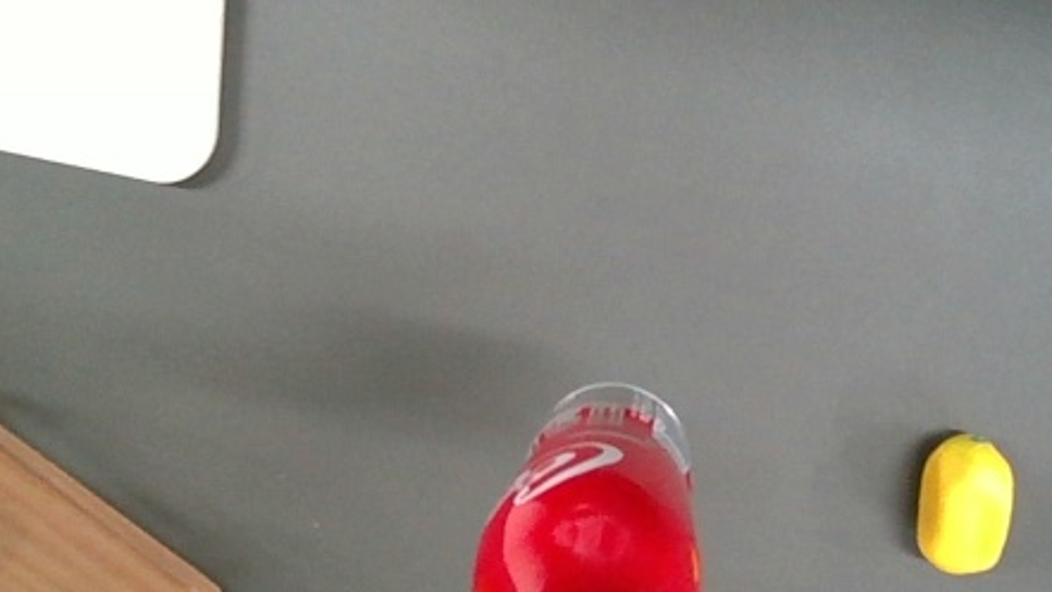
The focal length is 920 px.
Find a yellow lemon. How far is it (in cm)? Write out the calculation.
Position in the image: (964, 504)
Endpoints: (961, 574), (970, 436)
Size in pixels = √((970 - 961)² + (574 - 436)²) = 138 px
Physical size ≈ 7.9 cm
Distance from the camera = focal length × physical size / size in pixels = 920 × 7.9 / 138 = 52.7 cm
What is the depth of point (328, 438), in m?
0.57
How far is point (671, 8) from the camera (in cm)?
48.1
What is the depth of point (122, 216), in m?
0.54
